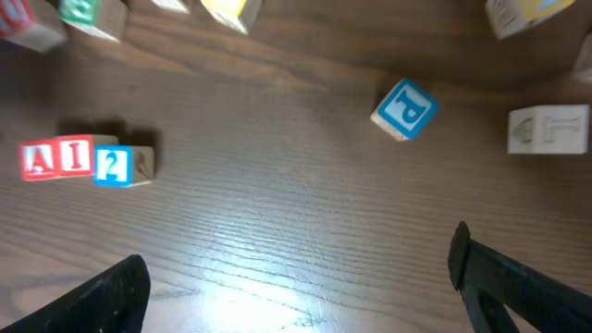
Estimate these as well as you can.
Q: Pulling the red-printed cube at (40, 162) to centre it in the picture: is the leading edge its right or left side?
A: right
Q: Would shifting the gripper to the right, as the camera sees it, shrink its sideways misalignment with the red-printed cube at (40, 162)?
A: no
